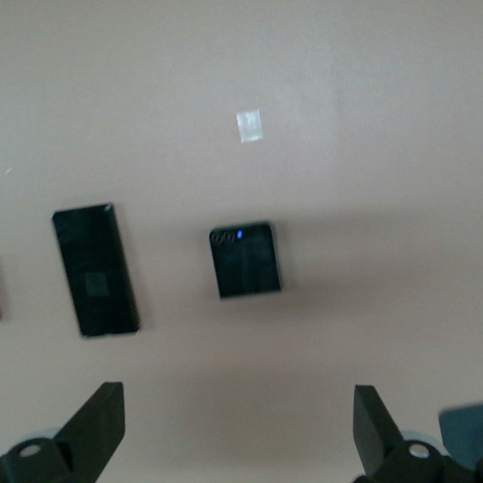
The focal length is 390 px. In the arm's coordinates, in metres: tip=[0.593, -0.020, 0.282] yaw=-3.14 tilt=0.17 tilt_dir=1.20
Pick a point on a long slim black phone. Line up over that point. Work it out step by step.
Long slim black phone: pixel (88, 236)
Where the gripper would land: (270, 241)
Offset right in the picture ≈ -0.209 m
Offset up in the picture ≈ 0.006 m
Picture right, in the arm's axes = (cos(yaw), sin(yaw)) = (cos(-3.14), sin(-3.14)) = (-1.000, -0.002)
Picture up, in the arm's axes = (-sin(yaw), cos(yaw)) = (0.002, -1.000)
Move = offset right × picture right + offset up × picture up = -0.209 × (-1.000, -0.002) + 0.006 × (0.002, -1.000) = (0.209, -0.006) m
New position = tip + move = (0.593, -0.020) + (0.209, -0.006) = (0.802, -0.026) m
Distance to move = √(0.209² + (-0.006)²) = 0.209 m
Already lined up (within 0.02 m)? 0.209 ≥ 0.02, so no
